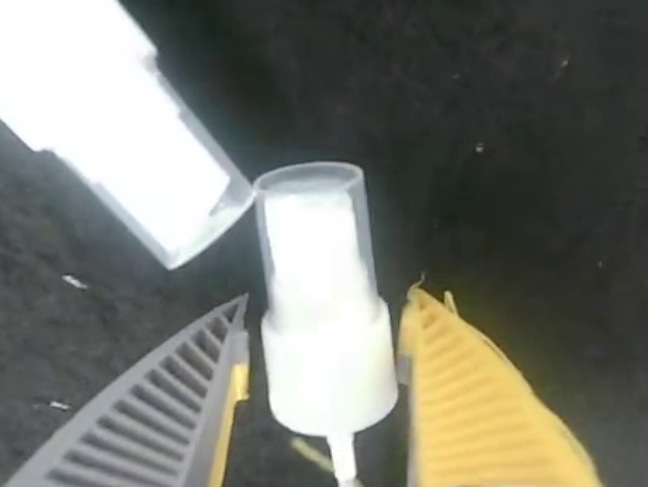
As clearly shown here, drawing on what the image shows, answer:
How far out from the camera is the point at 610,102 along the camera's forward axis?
10.3 cm

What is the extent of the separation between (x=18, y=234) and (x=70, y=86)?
0.041 metres

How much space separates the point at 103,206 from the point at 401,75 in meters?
0.056

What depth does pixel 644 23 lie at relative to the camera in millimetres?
98

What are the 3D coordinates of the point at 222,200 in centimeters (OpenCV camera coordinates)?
(-1.5, -0.6, 9.4)

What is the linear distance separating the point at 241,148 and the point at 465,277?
47mm

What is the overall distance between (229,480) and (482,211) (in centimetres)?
7.7

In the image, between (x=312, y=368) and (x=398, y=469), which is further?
(x=398, y=469)

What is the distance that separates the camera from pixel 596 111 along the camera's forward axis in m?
0.104

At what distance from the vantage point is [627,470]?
0.134m

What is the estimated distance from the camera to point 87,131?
0.285ft

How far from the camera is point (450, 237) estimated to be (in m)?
0.113

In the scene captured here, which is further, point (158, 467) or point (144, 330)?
point (144, 330)

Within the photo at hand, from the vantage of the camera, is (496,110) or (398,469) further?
(398,469)

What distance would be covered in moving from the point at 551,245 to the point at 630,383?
1.39 inches

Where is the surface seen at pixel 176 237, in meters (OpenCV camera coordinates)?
(-0.021, -0.001, 0.093)

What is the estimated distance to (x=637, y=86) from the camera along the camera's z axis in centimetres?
10.2

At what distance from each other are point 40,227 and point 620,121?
0.330 feet

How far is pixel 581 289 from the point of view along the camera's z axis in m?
0.117

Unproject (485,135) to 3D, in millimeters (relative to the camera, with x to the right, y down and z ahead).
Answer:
(27, -18, 106)

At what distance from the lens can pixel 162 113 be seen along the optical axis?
8.8cm
